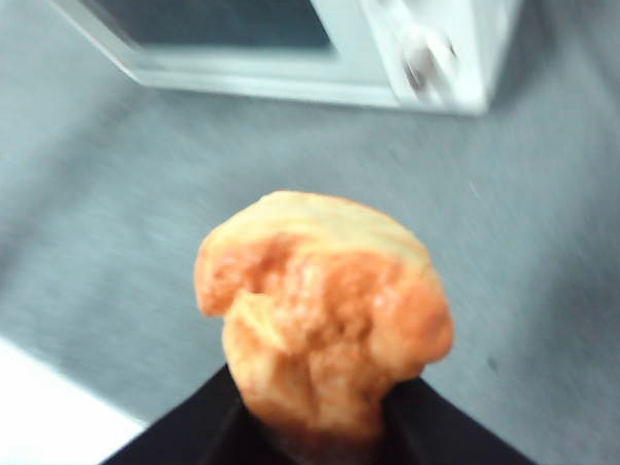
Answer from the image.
Nearer to camera: the spot at x=81, y=374, or the spot at x=51, y=60? Format: JSON
=> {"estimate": "spot at x=81, y=374"}
Tell me the distance from the camera to the spot at x=569, y=366. Use metres. Format: JSON
=> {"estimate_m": 0.261}
The spot at x=115, y=92 from the spot at x=377, y=315, distance, in metres? Format: JSON
=> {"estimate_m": 0.547}
Depth reading at the spot at x=377, y=315, in metres? Format: JSON
=> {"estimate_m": 0.077}
